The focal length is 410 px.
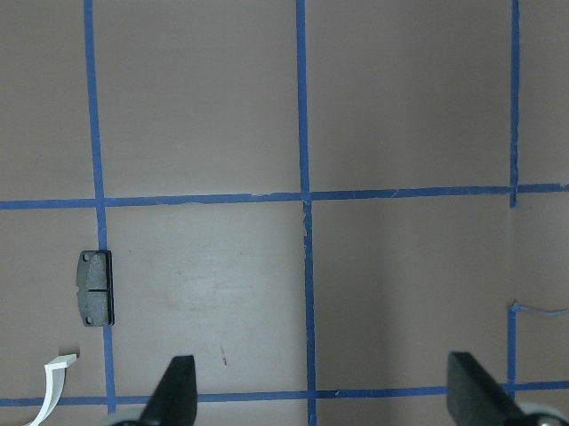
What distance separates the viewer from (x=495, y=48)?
0.471 metres

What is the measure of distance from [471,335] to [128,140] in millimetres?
466

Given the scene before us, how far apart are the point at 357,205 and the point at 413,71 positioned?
0.166 meters

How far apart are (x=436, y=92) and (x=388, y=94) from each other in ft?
0.181

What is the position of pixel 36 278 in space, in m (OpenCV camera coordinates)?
(-0.297, 0.075, 0.487)

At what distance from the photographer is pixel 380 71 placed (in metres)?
0.472

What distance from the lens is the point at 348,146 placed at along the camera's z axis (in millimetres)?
478

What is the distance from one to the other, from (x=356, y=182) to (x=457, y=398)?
36.0 cm

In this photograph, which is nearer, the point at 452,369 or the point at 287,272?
the point at 452,369

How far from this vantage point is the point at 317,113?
0.475m

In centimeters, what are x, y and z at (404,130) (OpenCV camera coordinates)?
(13.6, -9.7, 47.7)

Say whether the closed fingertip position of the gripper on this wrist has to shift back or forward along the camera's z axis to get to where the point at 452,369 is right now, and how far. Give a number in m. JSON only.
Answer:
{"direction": "back", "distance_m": 0.020}

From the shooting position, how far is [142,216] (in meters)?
0.483

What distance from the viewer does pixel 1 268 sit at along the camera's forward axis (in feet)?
1.595

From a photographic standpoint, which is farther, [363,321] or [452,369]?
[363,321]

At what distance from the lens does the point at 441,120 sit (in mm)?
476

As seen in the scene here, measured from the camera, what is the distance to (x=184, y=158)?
0.479 metres

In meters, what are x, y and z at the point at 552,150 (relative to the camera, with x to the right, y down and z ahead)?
(0.310, -0.075, 0.479)

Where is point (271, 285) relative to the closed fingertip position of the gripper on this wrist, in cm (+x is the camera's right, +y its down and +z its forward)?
(-3.1, 2.6, 32.9)

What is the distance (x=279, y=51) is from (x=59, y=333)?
1.385ft

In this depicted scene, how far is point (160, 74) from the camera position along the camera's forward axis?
1.548 ft

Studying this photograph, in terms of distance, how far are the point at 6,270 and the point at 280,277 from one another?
1.064 feet

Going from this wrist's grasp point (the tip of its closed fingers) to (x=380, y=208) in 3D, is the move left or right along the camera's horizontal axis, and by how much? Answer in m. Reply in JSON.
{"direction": "right", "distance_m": 0.098}

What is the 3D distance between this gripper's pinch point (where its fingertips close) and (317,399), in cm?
37.8
